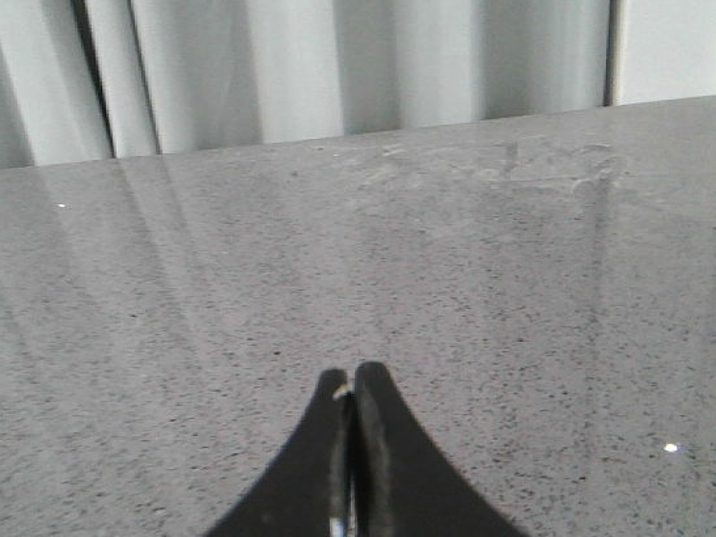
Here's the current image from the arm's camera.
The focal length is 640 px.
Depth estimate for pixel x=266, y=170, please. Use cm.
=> 68.4 centimetres.
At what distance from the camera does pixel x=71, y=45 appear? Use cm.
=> 71.3 centimetres.
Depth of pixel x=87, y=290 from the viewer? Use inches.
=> 19.8 inches.
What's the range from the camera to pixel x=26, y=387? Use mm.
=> 405 millimetres.
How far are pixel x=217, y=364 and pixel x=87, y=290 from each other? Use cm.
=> 16.5 centimetres.
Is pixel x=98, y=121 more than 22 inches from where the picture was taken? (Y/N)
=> Y.
